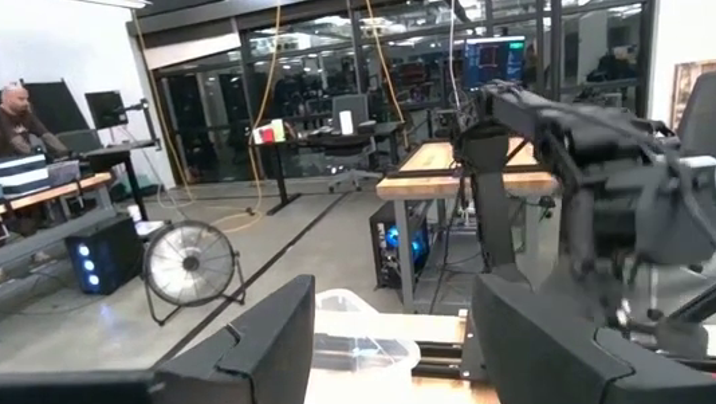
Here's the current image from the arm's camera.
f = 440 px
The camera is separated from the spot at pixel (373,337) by 65cm.
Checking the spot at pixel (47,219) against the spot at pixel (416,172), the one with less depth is the spot at pixel (416,172).
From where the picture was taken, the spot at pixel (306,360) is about 9cm away.
